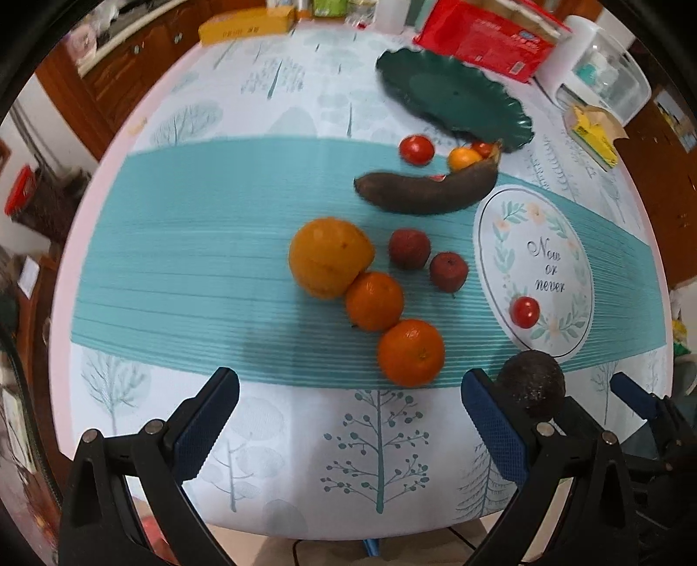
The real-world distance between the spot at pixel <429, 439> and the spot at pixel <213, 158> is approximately 31.6cm.
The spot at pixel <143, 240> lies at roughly 19.0cm from the camera.
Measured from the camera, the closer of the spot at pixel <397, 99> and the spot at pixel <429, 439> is the spot at pixel <429, 439>.
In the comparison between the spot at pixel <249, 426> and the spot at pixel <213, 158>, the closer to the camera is the spot at pixel <249, 426>.
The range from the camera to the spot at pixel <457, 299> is 20.6cm.
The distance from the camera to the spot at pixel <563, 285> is 22.5cm.
